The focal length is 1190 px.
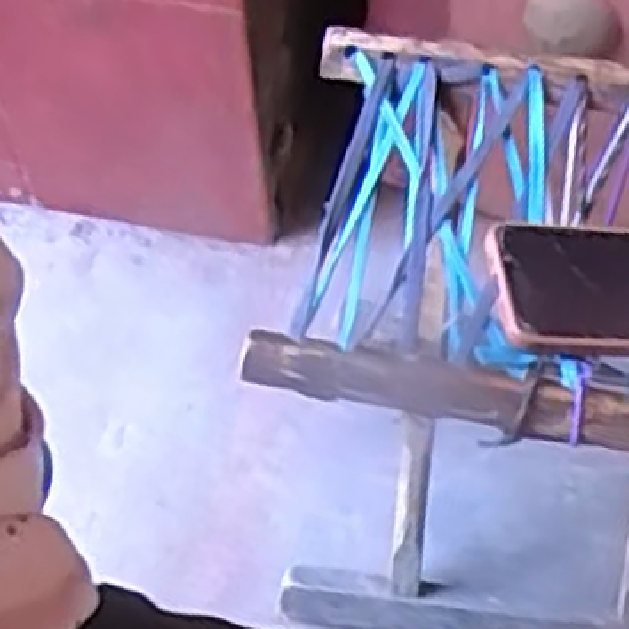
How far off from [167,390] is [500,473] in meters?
0.265

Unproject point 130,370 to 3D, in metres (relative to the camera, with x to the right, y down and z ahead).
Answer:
(-0.142, 0.043, 0.955)

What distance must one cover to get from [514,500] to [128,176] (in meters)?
0.400

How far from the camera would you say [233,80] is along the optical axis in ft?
2.848

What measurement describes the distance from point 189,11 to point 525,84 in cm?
25.3

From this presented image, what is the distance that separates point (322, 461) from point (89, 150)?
30.6 cm

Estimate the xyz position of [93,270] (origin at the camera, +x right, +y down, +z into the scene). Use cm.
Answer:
(-18.0, -3.6, 100.8)

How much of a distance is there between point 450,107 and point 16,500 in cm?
40.6

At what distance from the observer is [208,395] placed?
94.2 centimetres

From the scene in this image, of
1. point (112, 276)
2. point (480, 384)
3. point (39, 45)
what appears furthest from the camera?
point (112, 276)

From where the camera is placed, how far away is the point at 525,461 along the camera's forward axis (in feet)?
2.914

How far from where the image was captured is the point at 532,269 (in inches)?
23.90

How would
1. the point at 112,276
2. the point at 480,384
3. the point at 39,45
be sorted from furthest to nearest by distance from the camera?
1. the point at 112,276
2. the point at 39,45
3. the point at 480,384

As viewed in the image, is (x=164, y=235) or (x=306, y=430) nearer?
(x=306, y=430)

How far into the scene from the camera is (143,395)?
94.7 centimetres

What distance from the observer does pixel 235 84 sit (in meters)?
0.870

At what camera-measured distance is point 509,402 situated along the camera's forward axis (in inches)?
21.92

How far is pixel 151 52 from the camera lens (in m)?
0.859

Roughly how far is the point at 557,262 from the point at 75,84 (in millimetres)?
444

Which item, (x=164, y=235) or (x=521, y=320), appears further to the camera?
(x=164, y=235)

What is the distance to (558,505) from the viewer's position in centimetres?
88.0

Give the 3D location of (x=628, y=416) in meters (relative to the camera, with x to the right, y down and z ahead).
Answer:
(0.147, 0.048, 0.551)

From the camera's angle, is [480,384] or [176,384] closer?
[480,384]
